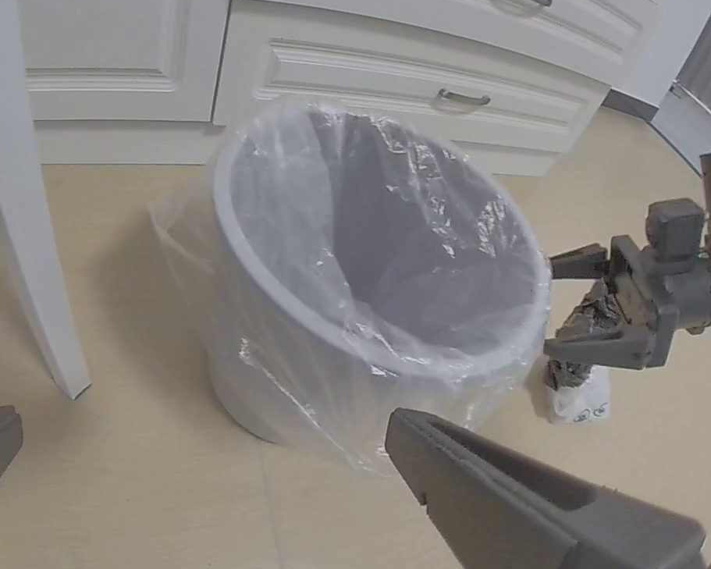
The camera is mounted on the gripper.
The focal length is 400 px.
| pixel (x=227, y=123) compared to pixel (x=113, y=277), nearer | pixel (x=113, y=277) |
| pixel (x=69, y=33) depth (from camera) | 30.7 cm |
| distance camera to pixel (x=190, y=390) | 37.3 cm |
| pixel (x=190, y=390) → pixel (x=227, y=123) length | 35.6 cm |
